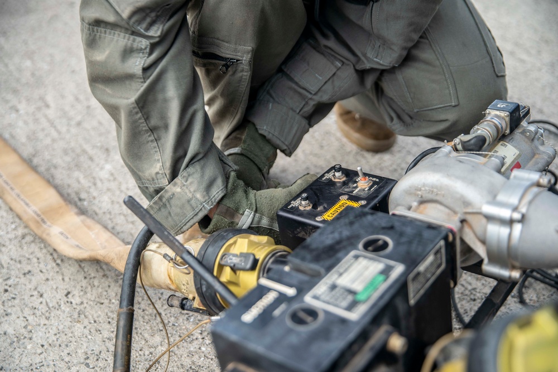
How far is the black equipment housing at (328, 199) from me, looking through this camera (mm)? Number only.
1040
which is deeper the leather work glove at (253, 207) or the tan suede boot
tan suede boot
would the leather work glove at (253, 207) be more than 50 mm across
Yes or no?
yes
